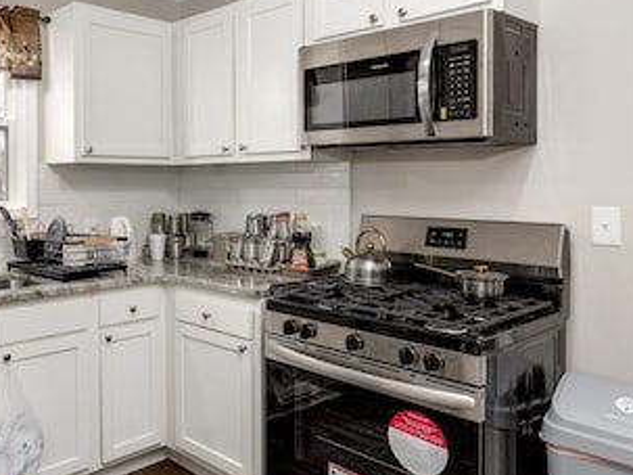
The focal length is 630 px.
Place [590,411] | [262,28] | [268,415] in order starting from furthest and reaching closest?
[262,28], [268,415], [590,411]

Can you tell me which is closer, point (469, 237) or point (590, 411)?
point (590, 411)

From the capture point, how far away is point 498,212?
2650mm

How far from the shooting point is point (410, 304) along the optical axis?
2.30 metres

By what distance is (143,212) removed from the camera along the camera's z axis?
355 centimetres

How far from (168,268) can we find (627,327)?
184cm

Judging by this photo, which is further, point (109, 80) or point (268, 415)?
point (109, 80)

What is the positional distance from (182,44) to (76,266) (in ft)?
4.45

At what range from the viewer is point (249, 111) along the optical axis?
9.71 ft

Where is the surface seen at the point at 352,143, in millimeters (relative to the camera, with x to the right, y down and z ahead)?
(126, -377, 2547)

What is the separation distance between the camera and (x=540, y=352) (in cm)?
229

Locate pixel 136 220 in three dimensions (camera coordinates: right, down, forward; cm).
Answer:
(-104, -9, 351)

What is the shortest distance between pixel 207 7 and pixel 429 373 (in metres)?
2.60

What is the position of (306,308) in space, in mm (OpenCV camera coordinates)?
(-51, 243, 2254)

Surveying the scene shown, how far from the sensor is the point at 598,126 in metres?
2.43

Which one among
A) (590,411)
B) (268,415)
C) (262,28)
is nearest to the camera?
(590,411)

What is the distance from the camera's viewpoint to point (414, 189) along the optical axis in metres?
2.84

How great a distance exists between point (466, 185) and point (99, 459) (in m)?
1.92

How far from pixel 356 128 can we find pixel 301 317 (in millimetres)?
782

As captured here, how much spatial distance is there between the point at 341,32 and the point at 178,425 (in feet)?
6.18

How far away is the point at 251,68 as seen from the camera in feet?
9.61

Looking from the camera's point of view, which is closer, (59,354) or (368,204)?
(59,354)

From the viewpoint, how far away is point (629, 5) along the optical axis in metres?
2.34
